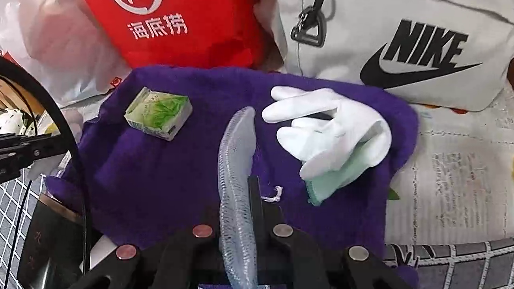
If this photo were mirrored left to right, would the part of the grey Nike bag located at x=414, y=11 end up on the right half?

no

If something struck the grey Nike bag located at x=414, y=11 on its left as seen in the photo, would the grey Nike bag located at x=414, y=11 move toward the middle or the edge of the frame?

the edge

